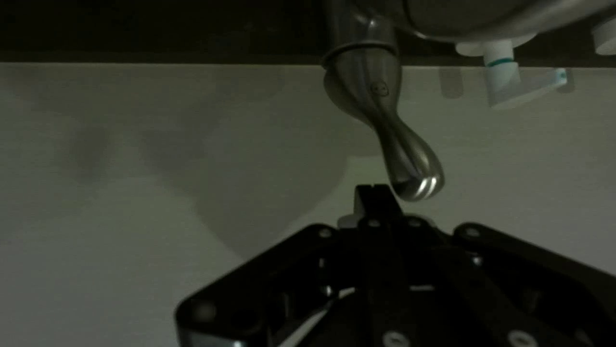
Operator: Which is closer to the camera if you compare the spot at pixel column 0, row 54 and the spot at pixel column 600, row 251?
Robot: The spot at pixel column 0, row 54
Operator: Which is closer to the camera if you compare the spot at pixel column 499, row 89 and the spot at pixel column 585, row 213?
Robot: The spot at pixel column 499, row 89
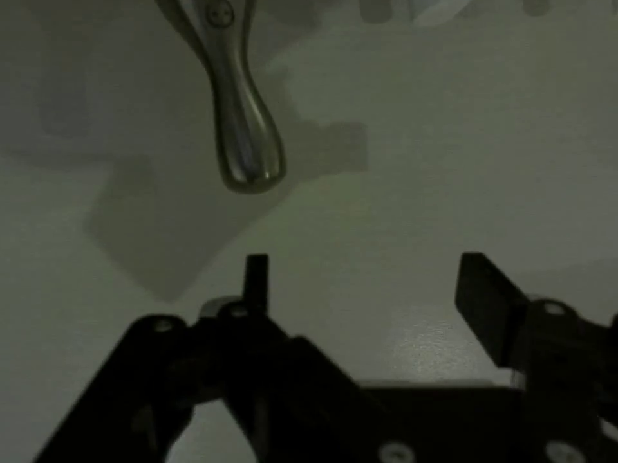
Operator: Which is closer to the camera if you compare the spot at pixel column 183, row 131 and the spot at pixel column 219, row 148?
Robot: The spot at pixel column 219, row 148
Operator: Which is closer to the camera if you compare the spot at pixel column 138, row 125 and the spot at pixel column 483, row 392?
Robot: The spot at pixel column 483, row 392
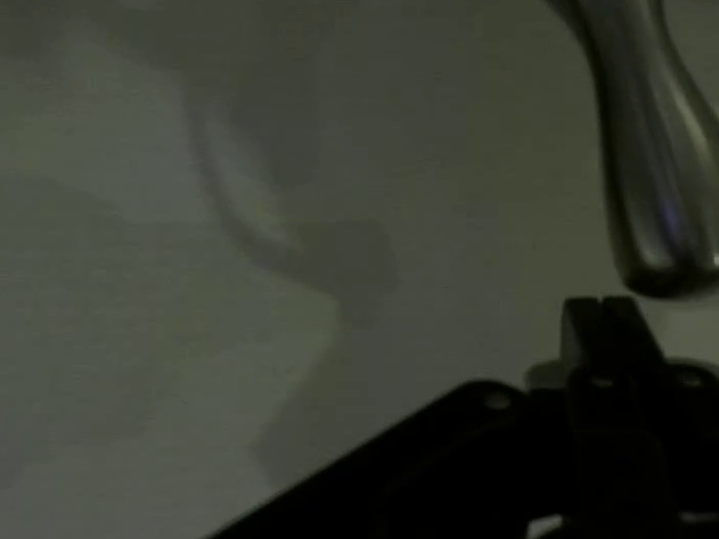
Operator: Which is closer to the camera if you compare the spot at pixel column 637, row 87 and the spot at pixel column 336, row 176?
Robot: The spot at pixel column 637, row 87
